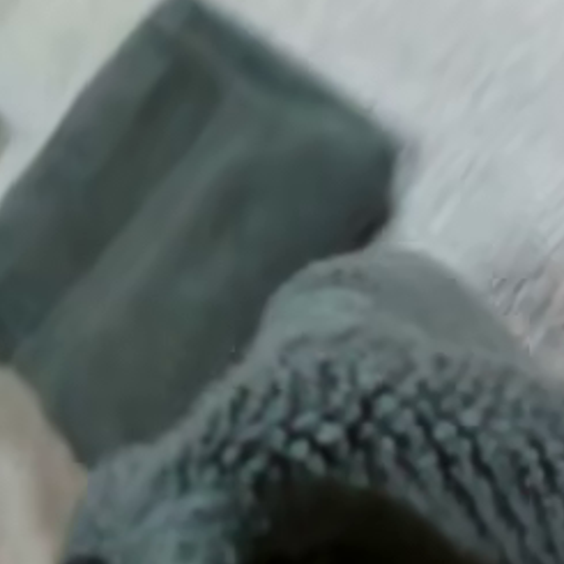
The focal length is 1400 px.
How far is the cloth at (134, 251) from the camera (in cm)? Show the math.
True size ≈ 14.3 cm
Endpoints: (17, 369), (310, 76)
Size in pixels = √((310 − 17)² + (369 − 76)²) = 414 px
Depth = focal length × true size / size in pixels = 1400 × 14.3 / 414 = 48.4 cm
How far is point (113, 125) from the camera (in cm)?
49.4
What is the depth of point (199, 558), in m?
0.101
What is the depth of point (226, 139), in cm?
46.5
